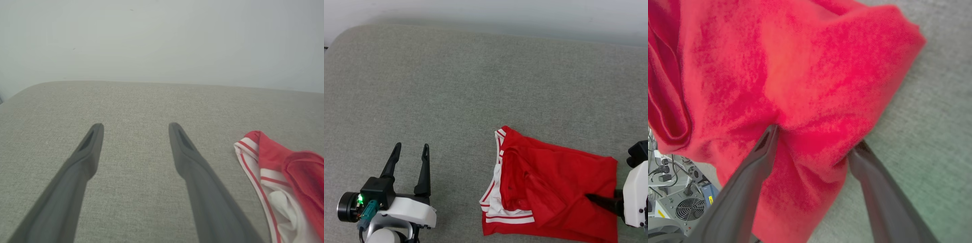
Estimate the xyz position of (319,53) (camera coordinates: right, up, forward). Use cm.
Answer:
(52.5, 22.8, 57.1)

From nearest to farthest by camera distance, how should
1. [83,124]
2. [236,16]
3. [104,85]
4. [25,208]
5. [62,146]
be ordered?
[25,208] → [62,146] → [83,124] → [104,85] → [236,16]

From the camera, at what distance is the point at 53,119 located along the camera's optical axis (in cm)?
27.7

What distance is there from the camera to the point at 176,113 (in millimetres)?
313

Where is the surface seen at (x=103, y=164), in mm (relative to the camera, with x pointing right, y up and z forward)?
(-76, -56, 211)

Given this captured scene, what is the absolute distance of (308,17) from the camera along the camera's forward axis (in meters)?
0.508

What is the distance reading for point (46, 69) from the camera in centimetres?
58.8

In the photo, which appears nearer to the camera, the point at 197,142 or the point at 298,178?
the point at 298,178

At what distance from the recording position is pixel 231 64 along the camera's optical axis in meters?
0.590

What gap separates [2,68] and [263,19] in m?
0.960

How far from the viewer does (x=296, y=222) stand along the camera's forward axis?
0.156 meters

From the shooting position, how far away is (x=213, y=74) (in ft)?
1.997

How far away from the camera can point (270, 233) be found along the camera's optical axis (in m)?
0.171

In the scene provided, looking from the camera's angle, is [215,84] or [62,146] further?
[215,84]

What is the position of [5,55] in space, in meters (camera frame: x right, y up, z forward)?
(-0.600, 0.256, 0.547)

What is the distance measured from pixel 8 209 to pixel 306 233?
0.291 m

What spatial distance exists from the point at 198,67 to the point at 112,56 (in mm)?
306

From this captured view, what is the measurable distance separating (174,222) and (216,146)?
0.409ft

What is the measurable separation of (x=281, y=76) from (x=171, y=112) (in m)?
0.526

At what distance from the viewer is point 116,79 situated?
61.2cm

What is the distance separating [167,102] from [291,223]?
0.827 feet

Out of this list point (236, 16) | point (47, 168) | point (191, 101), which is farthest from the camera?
point (236, 16)

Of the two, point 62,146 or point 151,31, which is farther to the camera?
point 151,31
